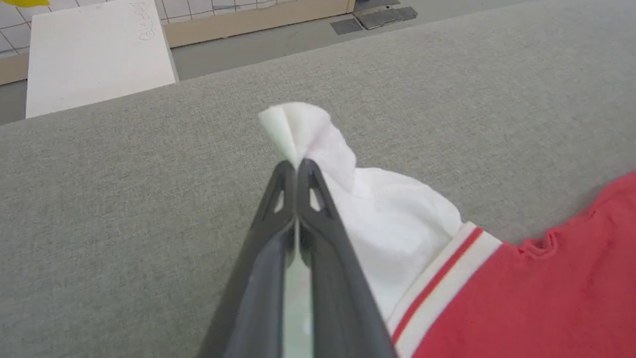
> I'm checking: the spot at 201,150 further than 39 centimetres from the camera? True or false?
false
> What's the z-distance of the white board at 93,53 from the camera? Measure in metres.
Roughly 0.491 metres.
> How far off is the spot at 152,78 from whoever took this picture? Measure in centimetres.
The spot at 152,78 sits about 48.1 centimetres away.
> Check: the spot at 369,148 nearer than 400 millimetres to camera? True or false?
true
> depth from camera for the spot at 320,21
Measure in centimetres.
It's roughly 81.5 centimetres from the lens.
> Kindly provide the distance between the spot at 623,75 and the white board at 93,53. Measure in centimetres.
Estimated: 68.1 centimetres.
